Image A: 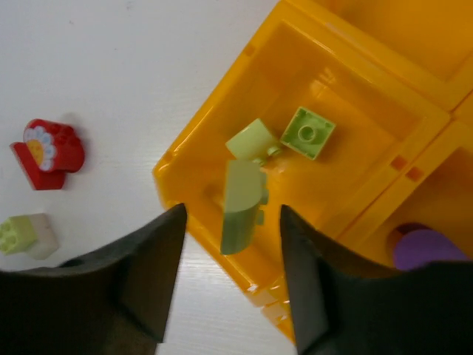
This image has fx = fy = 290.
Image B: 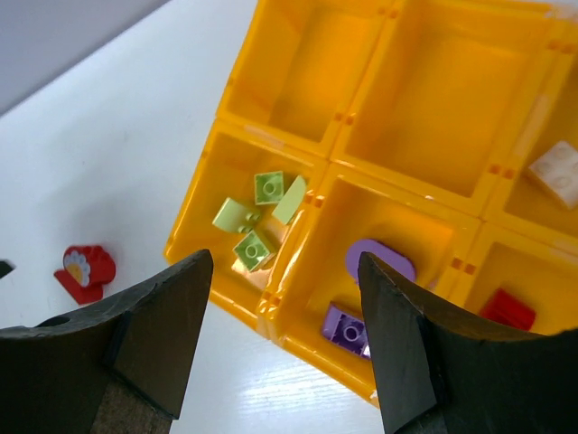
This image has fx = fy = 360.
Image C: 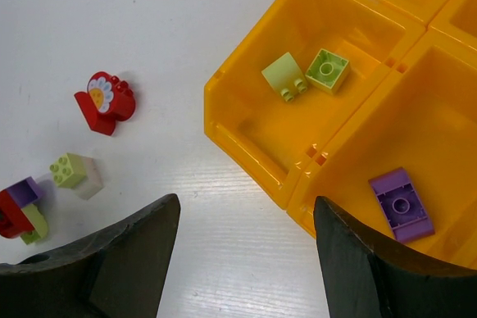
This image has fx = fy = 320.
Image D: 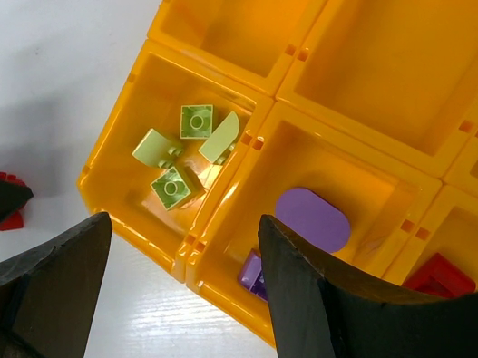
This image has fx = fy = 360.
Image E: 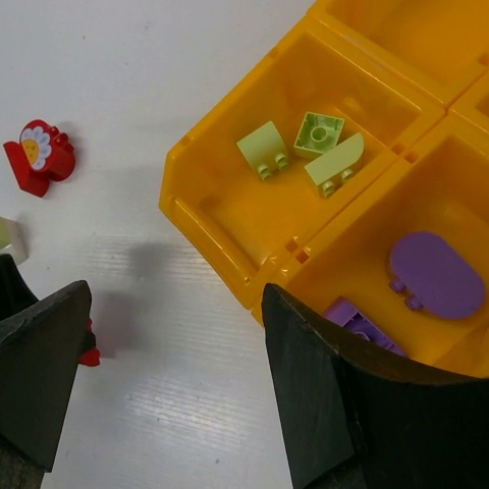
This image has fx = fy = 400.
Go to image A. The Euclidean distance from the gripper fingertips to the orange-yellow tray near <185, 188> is one hundred two millimetres.
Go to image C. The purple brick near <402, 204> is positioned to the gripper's right.
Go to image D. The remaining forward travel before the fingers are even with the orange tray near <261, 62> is two hundred fifteen millimetres.
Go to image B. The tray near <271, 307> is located one hundred fifty-eight millimetres from the end effector's fingertips.
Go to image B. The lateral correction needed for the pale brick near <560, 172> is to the right.
